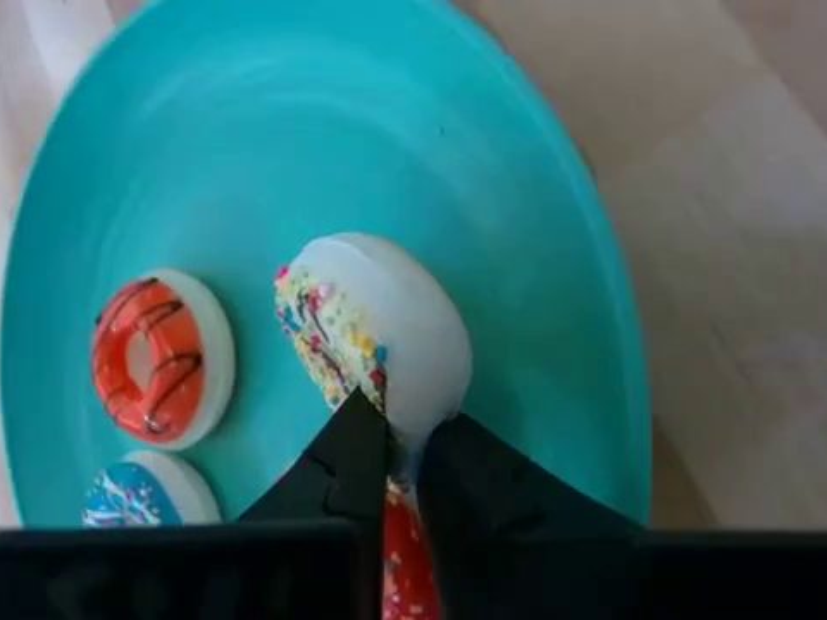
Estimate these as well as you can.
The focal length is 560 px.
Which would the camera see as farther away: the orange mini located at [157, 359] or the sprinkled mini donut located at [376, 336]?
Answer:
the orange mini
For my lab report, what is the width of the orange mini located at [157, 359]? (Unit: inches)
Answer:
approximately 1.6 in
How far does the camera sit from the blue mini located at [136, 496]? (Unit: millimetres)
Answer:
approximately 153 mm
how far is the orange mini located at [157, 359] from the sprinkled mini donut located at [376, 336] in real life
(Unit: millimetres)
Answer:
approximately 74 mm
